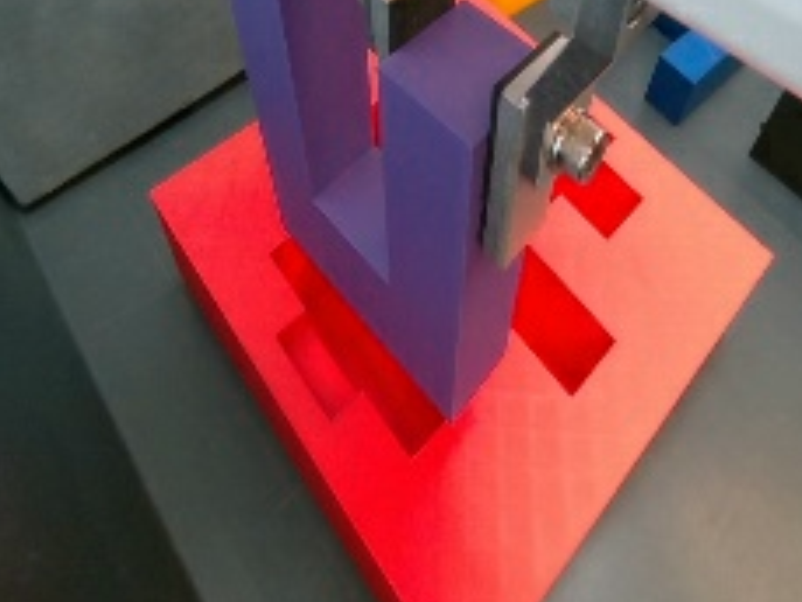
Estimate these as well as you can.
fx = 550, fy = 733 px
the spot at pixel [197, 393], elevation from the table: 0 mm
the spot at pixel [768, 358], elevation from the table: 0 mm
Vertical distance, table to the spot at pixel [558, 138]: 188 mm
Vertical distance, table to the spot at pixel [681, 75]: 29 mm
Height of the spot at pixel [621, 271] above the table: 53 mm
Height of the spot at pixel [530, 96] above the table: 193 mm
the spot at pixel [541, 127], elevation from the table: 189 mm
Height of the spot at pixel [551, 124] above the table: 191 mm
